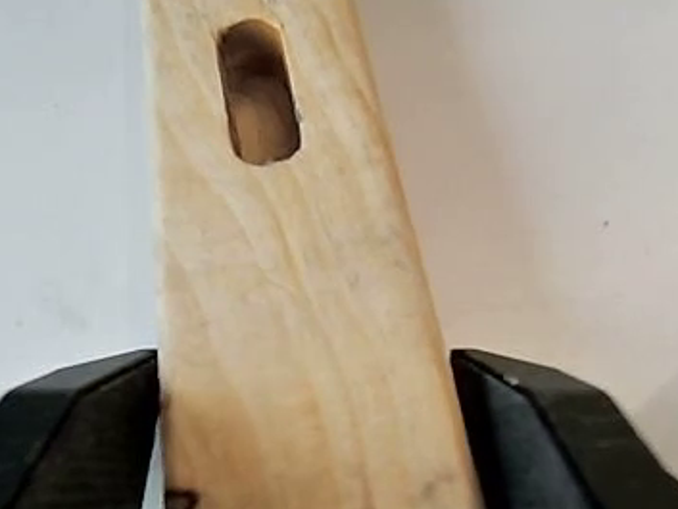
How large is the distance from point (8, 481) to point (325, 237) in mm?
55

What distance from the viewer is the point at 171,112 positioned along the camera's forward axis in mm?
104

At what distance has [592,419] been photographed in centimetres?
6.7

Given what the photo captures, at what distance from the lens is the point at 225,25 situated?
11.5 cm

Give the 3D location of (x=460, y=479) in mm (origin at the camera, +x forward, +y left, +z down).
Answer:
(74, -16, 29)

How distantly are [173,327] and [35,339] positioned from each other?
44mm

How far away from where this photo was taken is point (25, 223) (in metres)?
0.121

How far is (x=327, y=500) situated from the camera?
0.237 ft

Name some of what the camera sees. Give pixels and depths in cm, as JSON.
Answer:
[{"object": "leg", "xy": [289, 404], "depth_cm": 7.9}]

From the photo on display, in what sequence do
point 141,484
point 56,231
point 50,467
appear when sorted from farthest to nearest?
point 56,231 > point 141,484 > point 50,467

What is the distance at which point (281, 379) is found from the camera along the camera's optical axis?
8.1 centimetres

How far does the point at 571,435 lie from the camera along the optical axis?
6.5cm

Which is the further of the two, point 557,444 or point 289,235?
point 289,235

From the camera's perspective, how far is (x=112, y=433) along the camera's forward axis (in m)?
0.075

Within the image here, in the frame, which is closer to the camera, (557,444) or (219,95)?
(557,444)

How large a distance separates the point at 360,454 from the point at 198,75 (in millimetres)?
73

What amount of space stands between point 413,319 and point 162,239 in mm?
42

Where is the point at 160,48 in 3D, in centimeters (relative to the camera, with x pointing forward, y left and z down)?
(11.2, 3.3, -3.8)
